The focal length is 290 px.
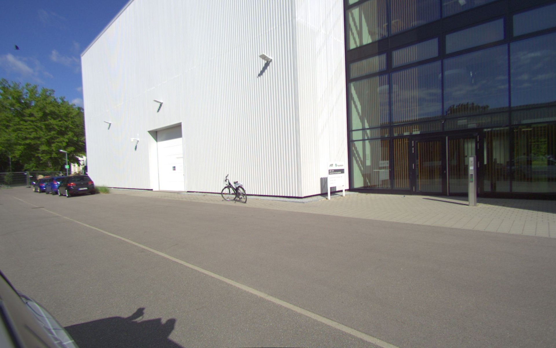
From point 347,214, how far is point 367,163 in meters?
8.53

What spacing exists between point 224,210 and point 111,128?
21810 mm

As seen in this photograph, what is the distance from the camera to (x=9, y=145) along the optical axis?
4139 centimetres

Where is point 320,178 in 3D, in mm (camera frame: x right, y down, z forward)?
(2031, 244, 12658)

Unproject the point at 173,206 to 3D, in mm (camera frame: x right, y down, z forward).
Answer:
(-4283, 1368, 12316)

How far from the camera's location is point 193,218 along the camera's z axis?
8940 mm

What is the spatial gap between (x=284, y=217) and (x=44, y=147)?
4723 centimetres

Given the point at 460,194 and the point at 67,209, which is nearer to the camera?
the point at 460,194

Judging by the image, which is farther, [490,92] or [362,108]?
[362,108]

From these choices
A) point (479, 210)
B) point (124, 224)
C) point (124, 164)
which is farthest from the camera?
point (124, 164)

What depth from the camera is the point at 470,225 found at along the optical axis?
6140 mm

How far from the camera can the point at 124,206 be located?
13.4 metres

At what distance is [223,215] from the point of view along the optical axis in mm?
9181

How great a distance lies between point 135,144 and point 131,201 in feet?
31.8

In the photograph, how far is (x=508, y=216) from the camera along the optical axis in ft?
22.3

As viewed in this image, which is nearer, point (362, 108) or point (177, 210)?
point (177, 210)

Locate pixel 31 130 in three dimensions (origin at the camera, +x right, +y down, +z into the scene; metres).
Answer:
(-35.39, -6.11, 42.24)

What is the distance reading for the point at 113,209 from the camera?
12.7m

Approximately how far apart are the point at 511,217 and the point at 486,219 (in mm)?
619

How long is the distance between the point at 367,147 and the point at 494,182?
6.41m

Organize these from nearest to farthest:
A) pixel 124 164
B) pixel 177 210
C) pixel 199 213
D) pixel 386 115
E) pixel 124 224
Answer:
1. pixel 124 224
2. pixel 199 213
3. pixel 177 210
4. pixel 386 115
5. pixel 124 164

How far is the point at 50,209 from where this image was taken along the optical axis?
46.6 ft

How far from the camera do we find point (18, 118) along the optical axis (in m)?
42.6
